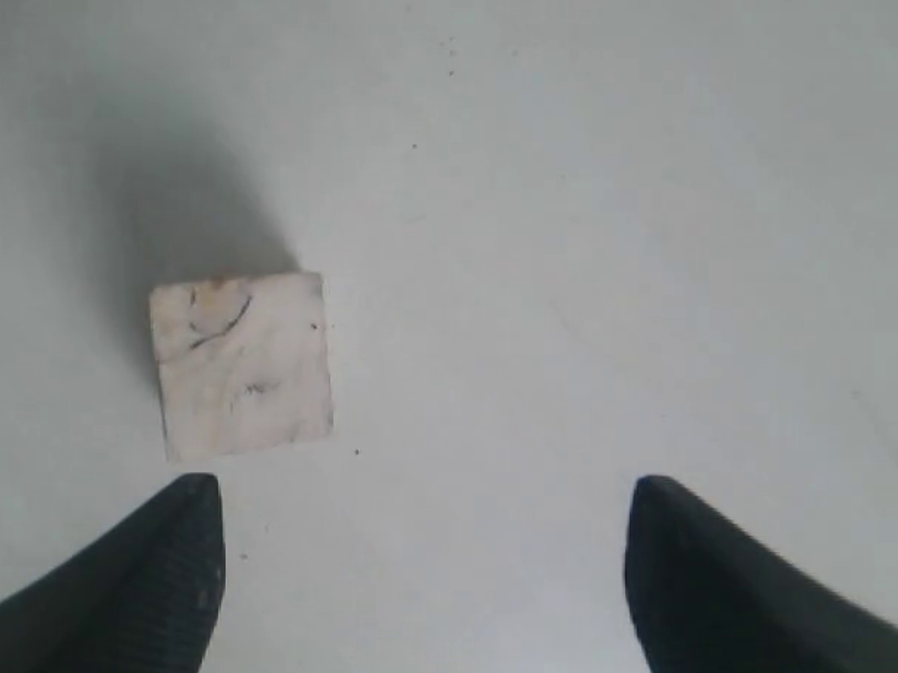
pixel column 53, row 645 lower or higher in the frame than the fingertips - lower
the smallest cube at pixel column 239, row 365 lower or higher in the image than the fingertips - higher
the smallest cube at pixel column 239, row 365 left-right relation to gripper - left
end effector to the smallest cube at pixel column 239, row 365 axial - 5.4 cm
